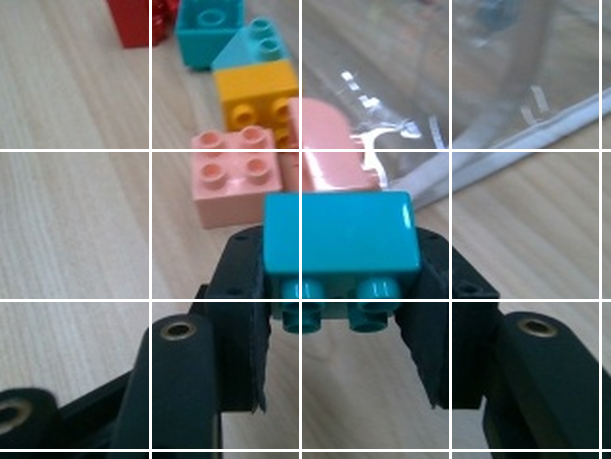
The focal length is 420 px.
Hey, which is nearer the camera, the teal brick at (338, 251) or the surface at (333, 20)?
The teal brick at (338, 251).
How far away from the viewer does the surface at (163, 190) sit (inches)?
6.8 inches.
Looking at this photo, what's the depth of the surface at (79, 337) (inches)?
5.5 inches.
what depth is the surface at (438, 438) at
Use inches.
5.0 inches.
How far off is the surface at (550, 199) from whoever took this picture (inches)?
6.9 inches.
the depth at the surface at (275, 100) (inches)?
6.3 inches.
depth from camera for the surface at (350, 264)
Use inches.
3.1 inches.
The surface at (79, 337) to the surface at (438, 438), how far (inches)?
4.7 inches.
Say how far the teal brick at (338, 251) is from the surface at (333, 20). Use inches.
8.2 inches.
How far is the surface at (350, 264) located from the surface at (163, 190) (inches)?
4.7 inches.
